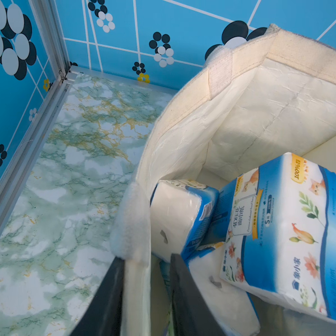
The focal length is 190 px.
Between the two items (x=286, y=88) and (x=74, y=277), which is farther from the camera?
(x=74, y=277)

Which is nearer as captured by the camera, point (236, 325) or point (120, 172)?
point (236, 325)

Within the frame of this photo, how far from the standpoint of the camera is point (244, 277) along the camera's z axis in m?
0.207

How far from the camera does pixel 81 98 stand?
0.448 m

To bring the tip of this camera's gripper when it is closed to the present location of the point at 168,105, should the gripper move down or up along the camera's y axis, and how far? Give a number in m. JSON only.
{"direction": "up", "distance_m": 0.098}

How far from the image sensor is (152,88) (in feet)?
1.694

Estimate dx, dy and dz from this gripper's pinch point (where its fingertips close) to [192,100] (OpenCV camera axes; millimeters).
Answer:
(35, -106, 84)

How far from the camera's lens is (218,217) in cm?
28.9

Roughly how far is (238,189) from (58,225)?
1.018 ft

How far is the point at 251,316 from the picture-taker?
243mm

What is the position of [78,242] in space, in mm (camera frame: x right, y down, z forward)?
(-162, 125, 327)

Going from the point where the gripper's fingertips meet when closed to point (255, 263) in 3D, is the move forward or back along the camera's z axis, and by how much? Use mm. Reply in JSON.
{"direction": "forward", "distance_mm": 104}

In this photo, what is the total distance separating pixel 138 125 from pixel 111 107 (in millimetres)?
83

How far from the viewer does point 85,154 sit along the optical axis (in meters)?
0.394

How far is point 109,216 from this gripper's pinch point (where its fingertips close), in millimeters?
284

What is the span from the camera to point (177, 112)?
17.7 centimetres

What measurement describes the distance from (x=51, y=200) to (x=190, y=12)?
0.468 m

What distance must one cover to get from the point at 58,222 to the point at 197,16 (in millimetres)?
491

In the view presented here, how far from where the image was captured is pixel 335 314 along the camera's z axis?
6.91 inches

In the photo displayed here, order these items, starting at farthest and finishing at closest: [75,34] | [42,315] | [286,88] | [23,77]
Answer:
[75,34]
[23,77]
[42,315]
[286,88]

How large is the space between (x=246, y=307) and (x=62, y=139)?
41.8cm

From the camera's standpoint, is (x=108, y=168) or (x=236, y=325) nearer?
(x=236, y=325)

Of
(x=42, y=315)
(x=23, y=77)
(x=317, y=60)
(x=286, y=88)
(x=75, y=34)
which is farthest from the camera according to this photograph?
(x=75, y=34)

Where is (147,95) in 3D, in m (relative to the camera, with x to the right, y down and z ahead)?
(-0.057, -0.186, 0.499)

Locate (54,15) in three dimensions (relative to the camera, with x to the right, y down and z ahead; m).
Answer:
(-0.274, -0.342, 0.400)

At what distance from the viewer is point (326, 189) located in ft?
0.722

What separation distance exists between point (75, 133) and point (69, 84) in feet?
0.523
